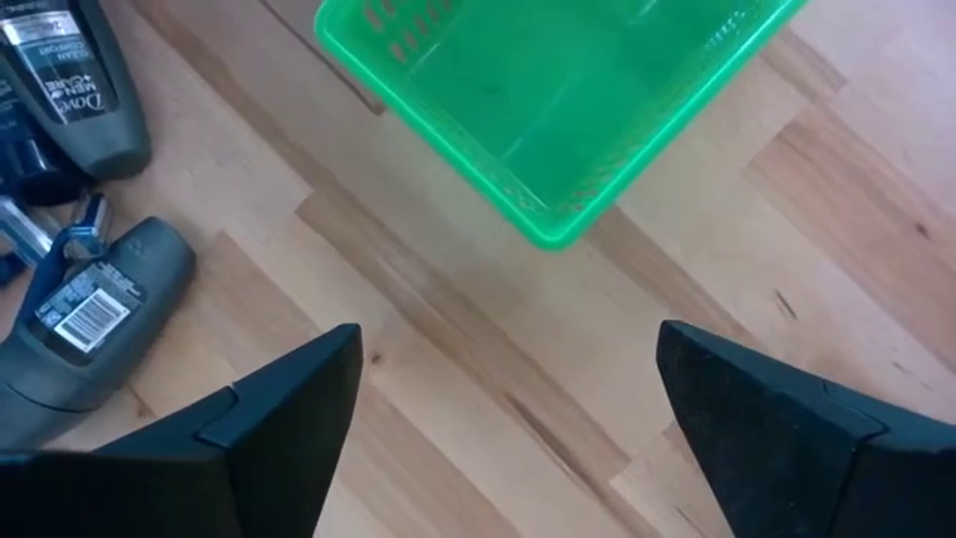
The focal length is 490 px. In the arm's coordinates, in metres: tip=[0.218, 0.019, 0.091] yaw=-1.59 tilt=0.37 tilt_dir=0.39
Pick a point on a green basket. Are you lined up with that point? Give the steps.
Green basket: at (548, 88)
Spot straight below the gripper: (538, 307)
Offset right in the image ≈ 0.004 m
Offset up in the image ≈ 0.092 m
Image right, in the arm's axes = (cos(yaw), sin(yaw)) = (cos(-1.59), sin(-1.59)) = (-0.019, -1.000)
Image up, in the arm's axes = (-sin(yaw), cos(yaw)) = (1.000, -0.019)
Move = offset right × image right + offset up × image up = 0.004 × (-0.019, -1.000) + 0.092 × (1.000, -0.019) = (0.092, -0.006) m
Goal = tip + move = (0.218, 0.019) + (0.092, -0.006) = (0.310, 0.013) m
Distance to move = √(0.092² + (-0.006)²) = 0.092 m
Lined up (within 0.02 m)? 0.092 ≥ 0.02, so no
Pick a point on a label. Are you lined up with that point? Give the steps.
Label: at (100, 298)
Spot straight below the gripper: (538, 307)
Offset right in the image ≈ -0.179 m
Offset up in the image ≈ 0.004 m
Image right, in the arm's axes = (cos(yaw), sin(yaw)) = (cos(-1.59), sin(-1.59)) = (-0.019, -1.000)
Image up, in the arm's axes = (-sin(yaw), cos(yaw)) = (1.000, -0.019)
Move = offset right × image right + offset up × image up = -0.179 × (-0.019, -1.000) + 0.004 × (1.000, -0.019) = (0.007, 0.179) m
Goal = tip + move = (0.218, 0.019) + (0.007, 0.179) = (0.225, 0.198) m
Distance to move = √(0.007² + 0.179²) = 0.179 m
Lined up (within 0.02 m)? 0.179 ≥ 0.02, so no
